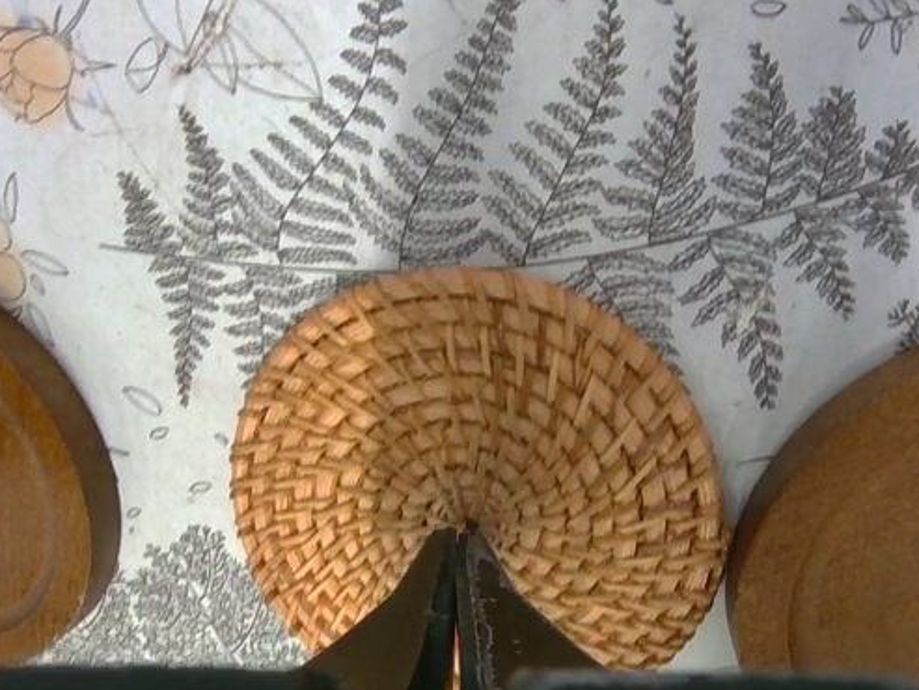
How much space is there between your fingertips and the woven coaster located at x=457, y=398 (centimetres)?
3.0 centimetres away.
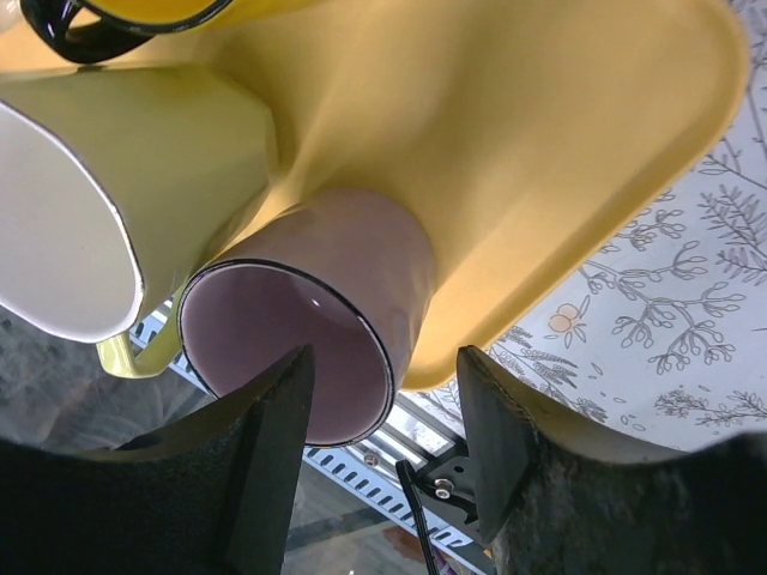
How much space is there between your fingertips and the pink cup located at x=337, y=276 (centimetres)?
2.9 centimetres away.
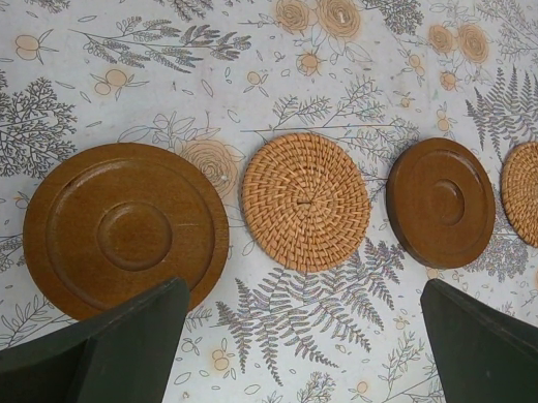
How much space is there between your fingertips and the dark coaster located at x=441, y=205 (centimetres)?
22.0 centimetres away.
